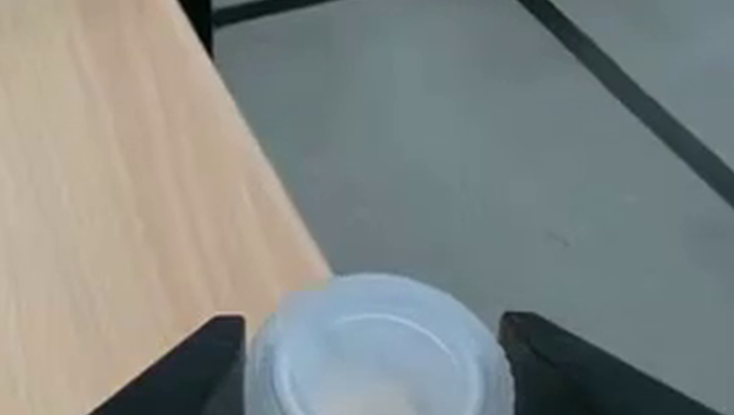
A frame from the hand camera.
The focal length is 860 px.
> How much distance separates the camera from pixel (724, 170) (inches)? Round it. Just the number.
66
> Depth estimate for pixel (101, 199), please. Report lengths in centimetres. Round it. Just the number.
22
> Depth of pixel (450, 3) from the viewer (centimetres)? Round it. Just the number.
201
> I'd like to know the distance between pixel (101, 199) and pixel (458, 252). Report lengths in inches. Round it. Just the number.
51
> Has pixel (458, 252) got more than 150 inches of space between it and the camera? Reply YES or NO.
NO
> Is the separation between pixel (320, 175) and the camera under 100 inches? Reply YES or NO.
YES
